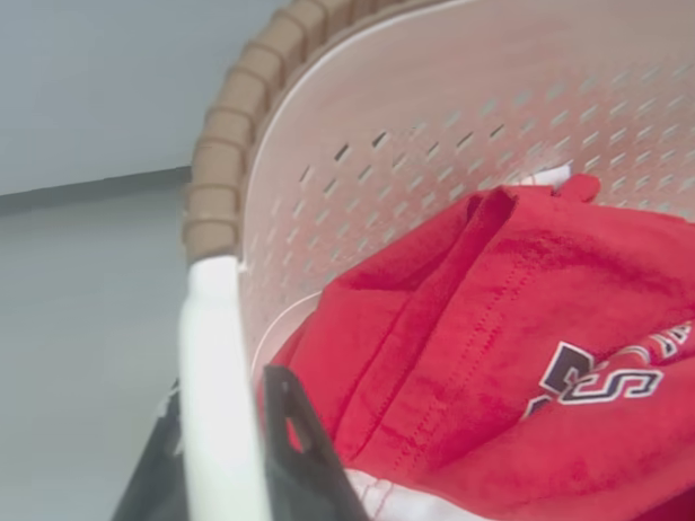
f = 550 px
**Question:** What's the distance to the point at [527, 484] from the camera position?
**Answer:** 175 millimetres.

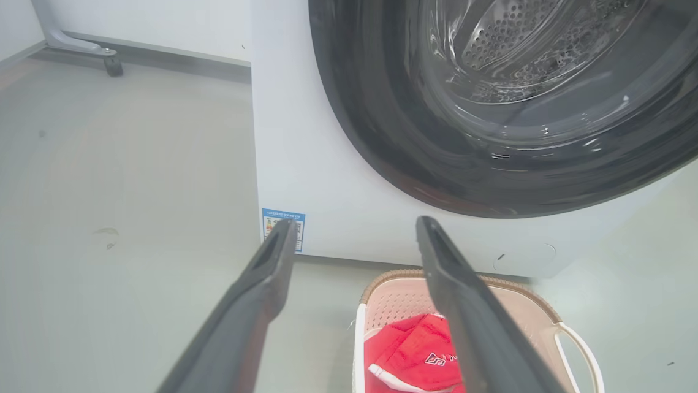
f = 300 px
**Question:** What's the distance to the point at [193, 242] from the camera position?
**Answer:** 557 millimetres.

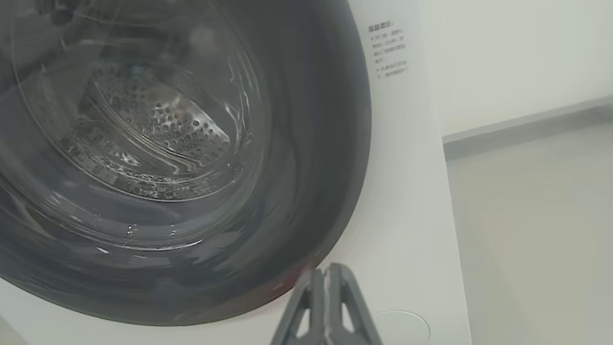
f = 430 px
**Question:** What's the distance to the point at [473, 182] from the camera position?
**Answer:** 893 millimetres.

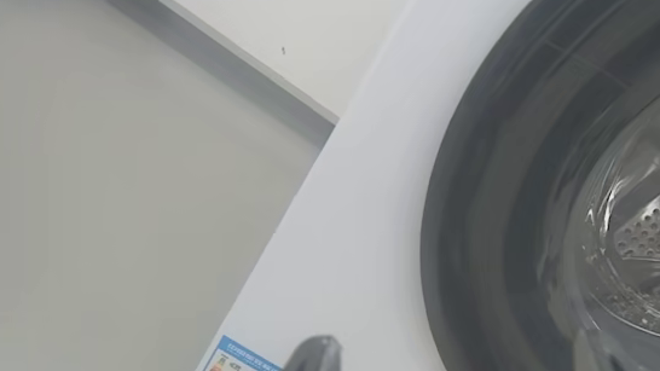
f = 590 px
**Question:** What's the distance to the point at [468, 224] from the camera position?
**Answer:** 384 millimetres.

